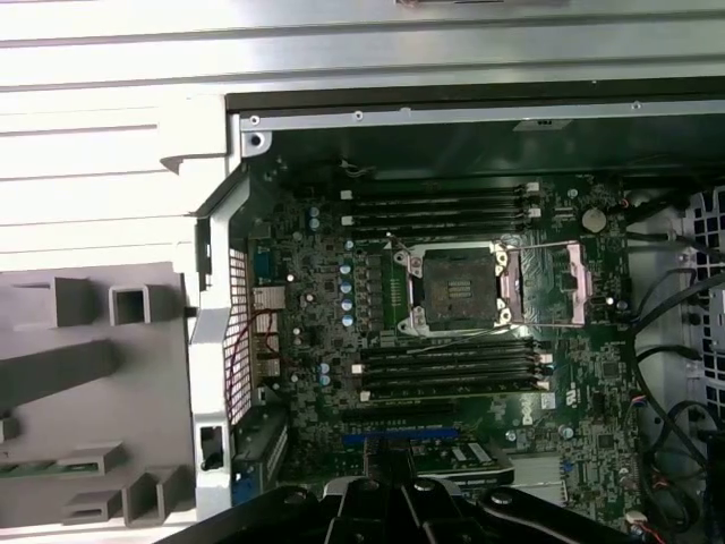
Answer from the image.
Input: hey which is further back, the spot at x=646, y=180 or the spot at x=670, y=153
Reply in plain English.
Output: As for the spot at x=646, y=180 and the spot at x=670, y=153, the farther away is the spot at x=646, y=180.
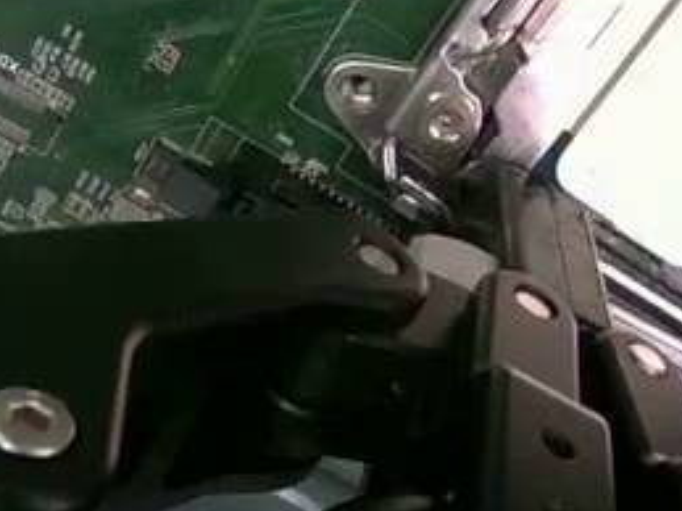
Input: hey which is further back, the spot at x=549, y=219 or the spot at x=40, y=164
Reply in plain English.
Output: As for the spot at x=549, y=219 and the spot at x=40, y=164, the farther away is the spot at x=40, y=164.
